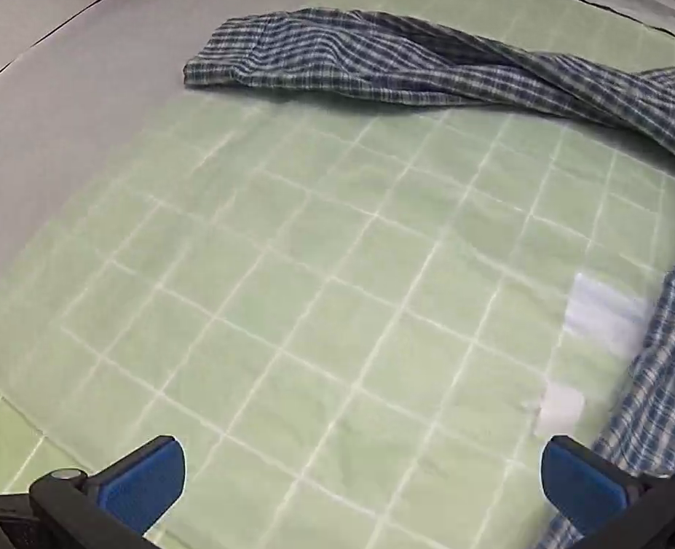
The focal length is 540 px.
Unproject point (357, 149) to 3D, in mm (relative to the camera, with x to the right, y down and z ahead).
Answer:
(12, -78, 332)

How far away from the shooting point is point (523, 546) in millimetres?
196

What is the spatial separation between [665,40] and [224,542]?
572 millimetres

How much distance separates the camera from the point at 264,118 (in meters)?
0.35

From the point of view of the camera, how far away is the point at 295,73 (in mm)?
350

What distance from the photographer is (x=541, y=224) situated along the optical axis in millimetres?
295

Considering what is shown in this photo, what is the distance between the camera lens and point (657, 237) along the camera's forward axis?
0.29 metres

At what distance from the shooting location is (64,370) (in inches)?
9.63

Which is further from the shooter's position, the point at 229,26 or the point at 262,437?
the point at 229,26

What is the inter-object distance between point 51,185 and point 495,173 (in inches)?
11.36

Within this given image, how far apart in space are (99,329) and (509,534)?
0.22 meters

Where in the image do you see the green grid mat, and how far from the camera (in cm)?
[290, 292], 27.0 cm

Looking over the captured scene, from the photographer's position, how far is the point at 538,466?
0.22m

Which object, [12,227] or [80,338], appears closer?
[80,338]

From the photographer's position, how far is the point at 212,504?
0.685 ft

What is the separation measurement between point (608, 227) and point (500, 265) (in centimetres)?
8.1

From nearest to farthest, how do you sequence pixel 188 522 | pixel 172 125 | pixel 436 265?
pixel 188 522 < pixel 436 265 < pixel 172 125

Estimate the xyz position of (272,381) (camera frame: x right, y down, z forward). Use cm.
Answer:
(-3.0, 4.9, 24.2)
